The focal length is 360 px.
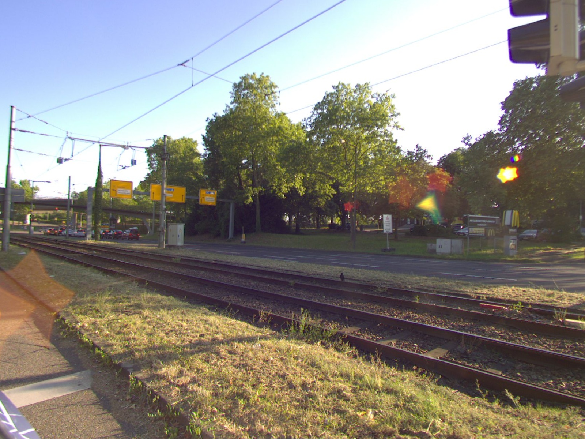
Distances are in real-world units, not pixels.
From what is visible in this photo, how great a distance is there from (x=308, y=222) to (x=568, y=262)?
3202cm

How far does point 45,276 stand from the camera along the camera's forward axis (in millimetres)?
10415

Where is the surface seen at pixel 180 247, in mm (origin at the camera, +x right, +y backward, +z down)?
(-7462, -24172, 1796)

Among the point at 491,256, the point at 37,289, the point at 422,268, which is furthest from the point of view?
the point at 491,256

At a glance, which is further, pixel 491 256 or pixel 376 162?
pixel 376 162

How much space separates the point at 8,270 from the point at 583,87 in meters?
15.7

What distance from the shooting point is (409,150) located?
34.2m

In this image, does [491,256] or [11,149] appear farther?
[491,256]

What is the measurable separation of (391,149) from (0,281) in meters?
31.7

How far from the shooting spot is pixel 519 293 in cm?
921

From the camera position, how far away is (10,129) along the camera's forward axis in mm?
20367

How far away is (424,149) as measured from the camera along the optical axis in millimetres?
33679

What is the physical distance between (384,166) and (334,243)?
954 cm

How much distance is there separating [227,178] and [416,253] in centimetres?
3135

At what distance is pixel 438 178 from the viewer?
172 feet

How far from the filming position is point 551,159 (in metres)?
31.3

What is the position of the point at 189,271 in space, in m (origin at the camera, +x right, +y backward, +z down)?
(-3.99, -14.01, 1.97)

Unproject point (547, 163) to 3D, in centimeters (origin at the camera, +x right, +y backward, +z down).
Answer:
(2147, -3106, -456)

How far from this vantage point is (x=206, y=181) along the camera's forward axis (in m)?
60.8

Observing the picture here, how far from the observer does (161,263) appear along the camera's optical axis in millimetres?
17437

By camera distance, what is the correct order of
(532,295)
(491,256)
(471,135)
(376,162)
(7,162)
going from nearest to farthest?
(532,295) → (7,162) → (491,256) → (471,135) → (376,162)

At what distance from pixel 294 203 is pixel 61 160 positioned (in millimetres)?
34227

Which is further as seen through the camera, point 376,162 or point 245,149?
point 245,149
